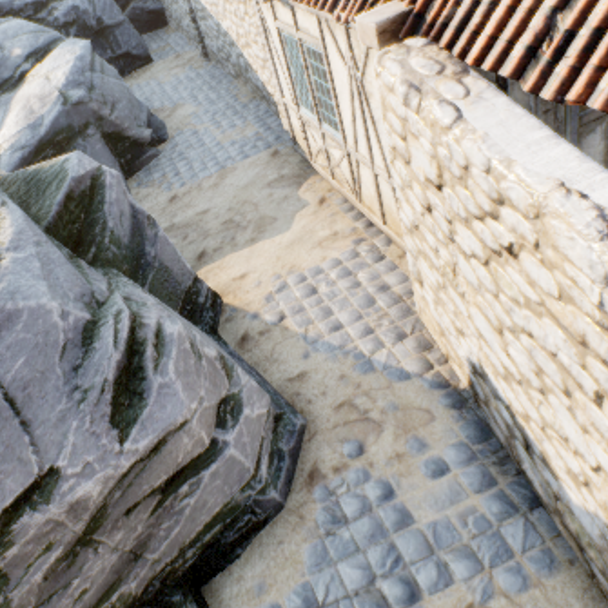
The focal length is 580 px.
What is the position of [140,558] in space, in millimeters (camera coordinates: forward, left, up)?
(4322, 1216, -1823)

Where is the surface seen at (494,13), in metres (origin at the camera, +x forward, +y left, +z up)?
(4.31, -1.35, 2.13)

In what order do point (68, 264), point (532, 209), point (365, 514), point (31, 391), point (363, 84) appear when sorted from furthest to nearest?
point (363, 84) → point (365, 514) → point (68, 264) → point (31, 391) → point (532, 209)

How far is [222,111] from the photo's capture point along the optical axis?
12.2 metres

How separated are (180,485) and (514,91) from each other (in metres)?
3.72

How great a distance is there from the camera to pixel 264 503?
5.32 m

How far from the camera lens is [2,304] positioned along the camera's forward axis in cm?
358

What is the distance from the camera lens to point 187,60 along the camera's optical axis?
15408 millimetres

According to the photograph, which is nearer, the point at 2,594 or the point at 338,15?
the point at 2,594

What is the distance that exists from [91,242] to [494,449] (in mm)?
4139

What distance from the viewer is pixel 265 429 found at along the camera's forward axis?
5.32m

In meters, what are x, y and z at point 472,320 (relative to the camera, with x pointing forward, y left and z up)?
(4.98, -1.28, -0.09)

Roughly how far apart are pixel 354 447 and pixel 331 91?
425cm

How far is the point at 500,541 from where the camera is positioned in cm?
502

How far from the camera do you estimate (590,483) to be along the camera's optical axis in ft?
13.3

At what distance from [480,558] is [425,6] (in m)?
4.39

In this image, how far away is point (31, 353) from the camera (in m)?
3.56

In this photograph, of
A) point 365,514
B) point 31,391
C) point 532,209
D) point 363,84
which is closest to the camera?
point 532,209

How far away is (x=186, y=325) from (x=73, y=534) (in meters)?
1.65

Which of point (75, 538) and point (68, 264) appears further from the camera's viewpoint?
point (68, 264)

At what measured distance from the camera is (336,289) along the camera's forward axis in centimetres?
739

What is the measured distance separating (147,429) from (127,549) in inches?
39.7

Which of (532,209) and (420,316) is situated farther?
(420,316)
